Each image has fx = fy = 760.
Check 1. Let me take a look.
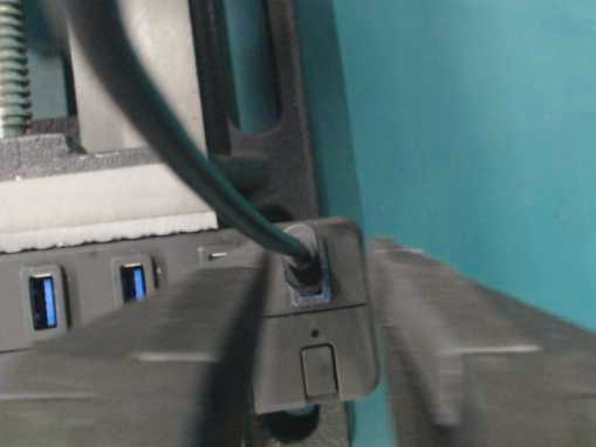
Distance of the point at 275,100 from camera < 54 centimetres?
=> yes
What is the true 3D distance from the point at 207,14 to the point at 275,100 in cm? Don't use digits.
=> three centimetres
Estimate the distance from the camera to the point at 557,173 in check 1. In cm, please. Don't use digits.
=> twenty-five centimetres
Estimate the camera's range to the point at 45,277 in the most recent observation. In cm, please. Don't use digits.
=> eighteen centimetres
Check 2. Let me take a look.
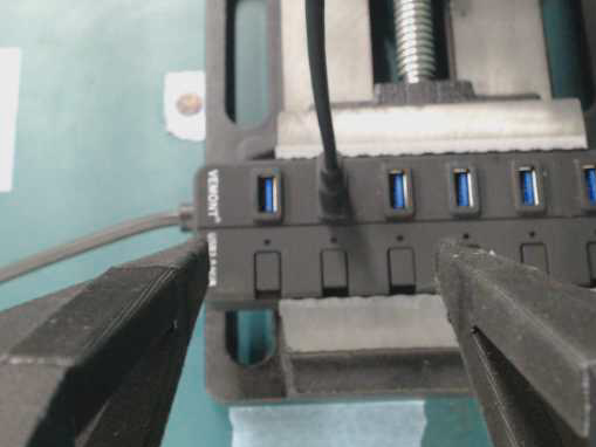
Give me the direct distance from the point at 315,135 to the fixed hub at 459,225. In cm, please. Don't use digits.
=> five centimetres
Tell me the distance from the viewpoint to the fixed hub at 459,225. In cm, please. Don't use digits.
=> twenty-four centimetres
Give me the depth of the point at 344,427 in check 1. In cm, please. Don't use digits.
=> twenty-three centimetres
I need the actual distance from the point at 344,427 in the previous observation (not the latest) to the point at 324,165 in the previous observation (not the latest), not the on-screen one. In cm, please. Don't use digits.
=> eight centimetres
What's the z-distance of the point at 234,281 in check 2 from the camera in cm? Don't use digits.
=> twenty-three centimetres
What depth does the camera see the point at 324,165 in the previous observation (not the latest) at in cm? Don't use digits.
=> twenty-four centimetres
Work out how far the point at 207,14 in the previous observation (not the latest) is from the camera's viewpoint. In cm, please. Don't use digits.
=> twenty-three centimetres
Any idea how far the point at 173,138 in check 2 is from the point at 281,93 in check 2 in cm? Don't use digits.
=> five centimetres
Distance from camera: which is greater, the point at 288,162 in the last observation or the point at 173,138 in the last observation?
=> the point at 173,138 in the last observation
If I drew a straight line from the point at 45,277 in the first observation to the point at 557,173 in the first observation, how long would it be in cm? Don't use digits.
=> sixteen centimetres
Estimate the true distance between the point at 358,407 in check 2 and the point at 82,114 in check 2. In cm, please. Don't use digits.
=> sixteen centimetres
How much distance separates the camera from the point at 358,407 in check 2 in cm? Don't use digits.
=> twenty-eight centimetres
